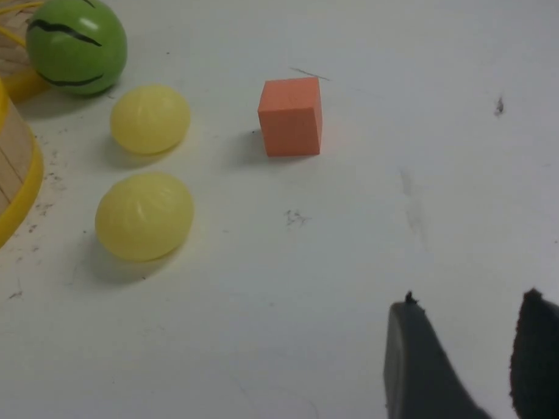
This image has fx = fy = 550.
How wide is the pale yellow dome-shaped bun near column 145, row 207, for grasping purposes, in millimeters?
52 mm.
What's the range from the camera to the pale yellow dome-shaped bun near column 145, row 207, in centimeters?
29.0 cm.
